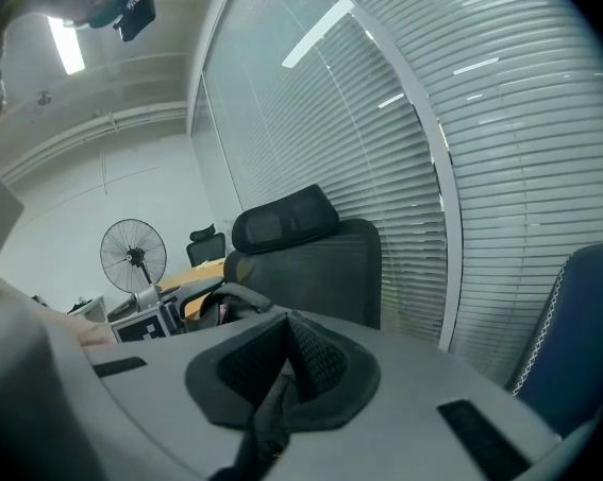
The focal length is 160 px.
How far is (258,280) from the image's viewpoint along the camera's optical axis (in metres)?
0.53

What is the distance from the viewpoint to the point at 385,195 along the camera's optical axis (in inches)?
15.75

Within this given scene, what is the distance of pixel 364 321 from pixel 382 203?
314 mm

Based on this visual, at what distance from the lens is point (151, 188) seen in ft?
5.20

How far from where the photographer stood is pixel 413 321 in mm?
462

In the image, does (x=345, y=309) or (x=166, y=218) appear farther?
(x=166, y=218)

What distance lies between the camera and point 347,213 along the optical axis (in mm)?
513

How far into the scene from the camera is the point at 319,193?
435mm

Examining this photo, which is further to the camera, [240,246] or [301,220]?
[240,246]

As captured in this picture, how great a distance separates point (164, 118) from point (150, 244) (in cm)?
168.3

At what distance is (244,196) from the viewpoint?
1.03 metres

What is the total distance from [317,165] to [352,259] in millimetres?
336

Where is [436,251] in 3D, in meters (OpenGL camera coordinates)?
(0.347, -0.032, -0.349)

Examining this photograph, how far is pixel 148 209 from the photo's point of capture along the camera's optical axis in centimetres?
157.7

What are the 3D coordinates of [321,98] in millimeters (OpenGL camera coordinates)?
(69, 439, -392)

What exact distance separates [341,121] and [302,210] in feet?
0.95

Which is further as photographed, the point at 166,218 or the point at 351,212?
the point at 166,218

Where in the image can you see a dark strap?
(253, 430)
